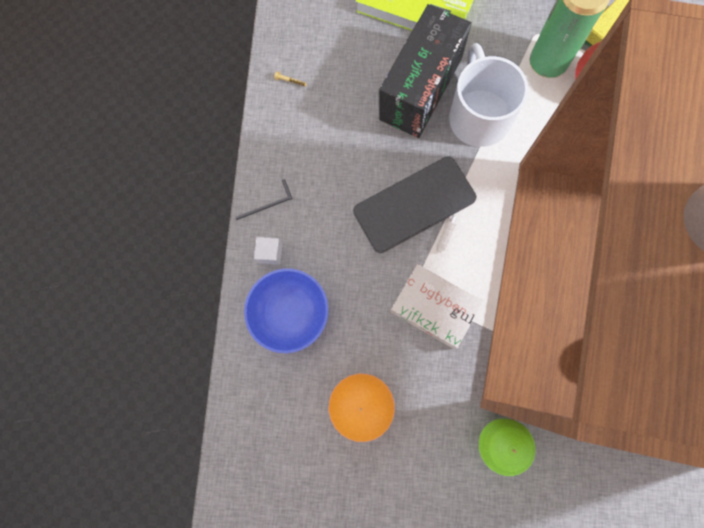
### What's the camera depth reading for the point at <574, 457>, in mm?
It's roughly 603 mm from the lens.

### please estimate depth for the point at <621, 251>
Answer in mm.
Estimated at 341 mm.

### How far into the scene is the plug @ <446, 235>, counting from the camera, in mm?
650 mm, roughly.

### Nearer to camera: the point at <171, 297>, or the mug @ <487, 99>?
The mug @ <487, 99>, by the look of it.

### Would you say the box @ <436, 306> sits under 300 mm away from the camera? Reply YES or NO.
NO

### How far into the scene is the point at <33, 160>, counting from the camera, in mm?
Roughly 1377 mm.

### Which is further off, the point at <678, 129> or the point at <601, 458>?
The point at <601, 458> is more distant.

